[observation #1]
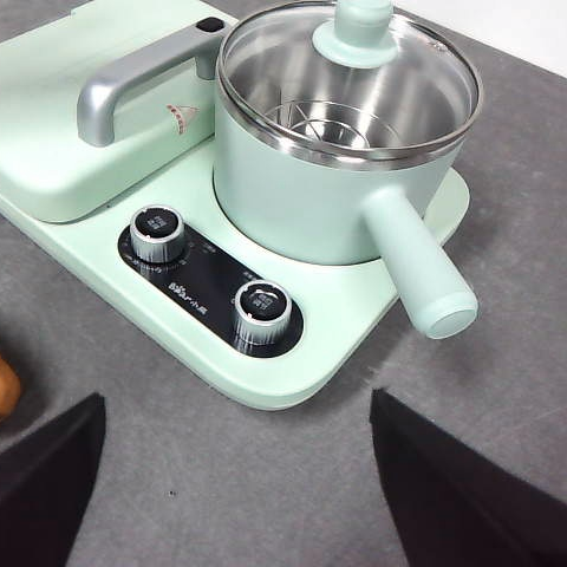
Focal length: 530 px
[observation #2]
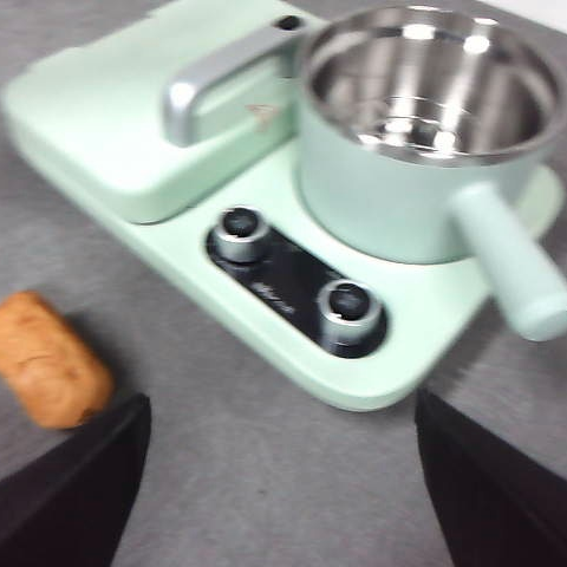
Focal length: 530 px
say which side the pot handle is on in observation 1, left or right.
Right
